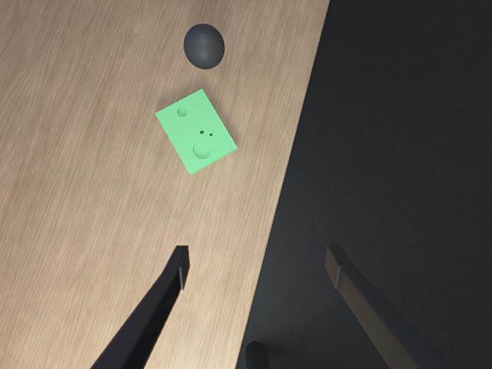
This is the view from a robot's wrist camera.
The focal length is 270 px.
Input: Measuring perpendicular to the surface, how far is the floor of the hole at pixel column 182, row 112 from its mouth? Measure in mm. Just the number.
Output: 5
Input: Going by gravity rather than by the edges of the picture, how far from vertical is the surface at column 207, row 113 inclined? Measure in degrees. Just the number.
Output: 90
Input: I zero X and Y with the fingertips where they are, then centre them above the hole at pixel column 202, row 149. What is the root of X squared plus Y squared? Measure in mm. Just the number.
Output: 147
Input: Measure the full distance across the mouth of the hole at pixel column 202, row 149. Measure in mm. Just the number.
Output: 31
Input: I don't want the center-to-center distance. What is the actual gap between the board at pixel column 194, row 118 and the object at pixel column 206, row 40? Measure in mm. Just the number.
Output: 31
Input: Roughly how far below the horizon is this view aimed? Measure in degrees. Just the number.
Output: 82
